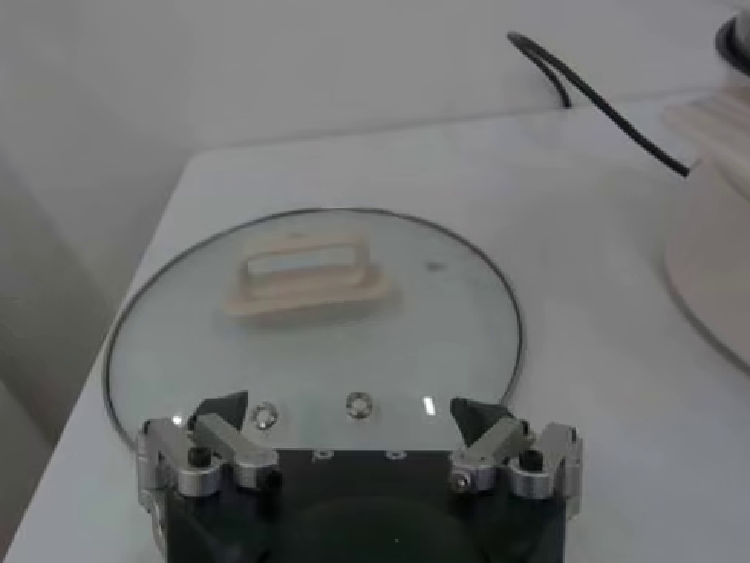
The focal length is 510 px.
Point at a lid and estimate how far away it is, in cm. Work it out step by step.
Pixel: (340, 311)
Edges: (115, 329), (521, 329)
Apparent size = 521 - 115 = 406 px
True size ~ 28.0 cm
Depth = focal length * true size / apparent size = 510 * 28.0 / 406 = 35.2 cm
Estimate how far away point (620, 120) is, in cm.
42.8
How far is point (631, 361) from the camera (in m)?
0.299
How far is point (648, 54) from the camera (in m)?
0.561
